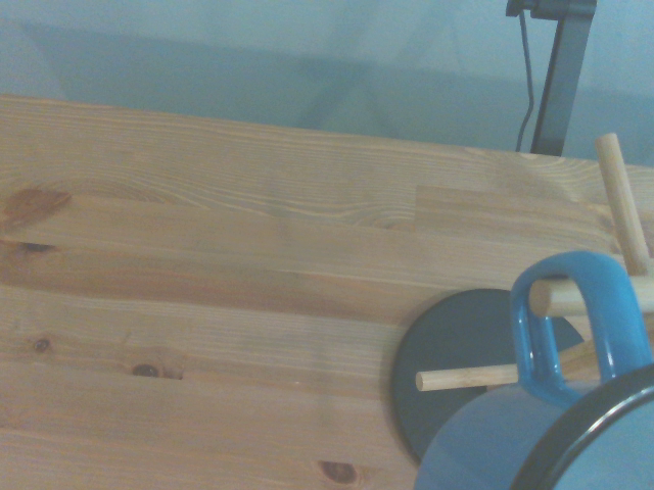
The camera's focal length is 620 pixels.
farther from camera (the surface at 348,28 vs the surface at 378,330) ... the surface at 348,28
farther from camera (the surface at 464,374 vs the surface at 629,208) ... the surface at 464,374
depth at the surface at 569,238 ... 20 inches
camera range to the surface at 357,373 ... 18 inches
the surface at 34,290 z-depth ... 19 inches
